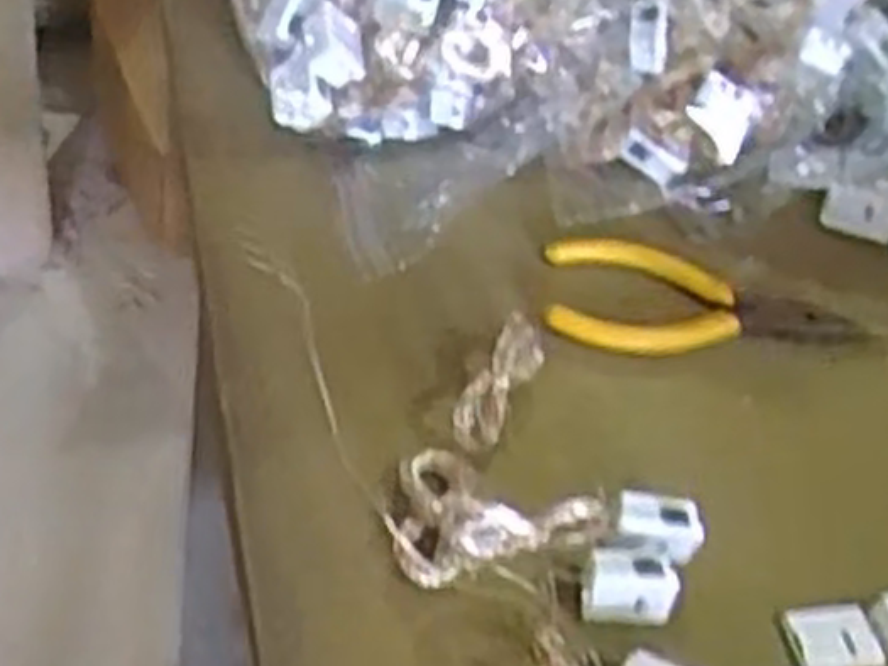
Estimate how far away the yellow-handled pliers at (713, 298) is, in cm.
48.8
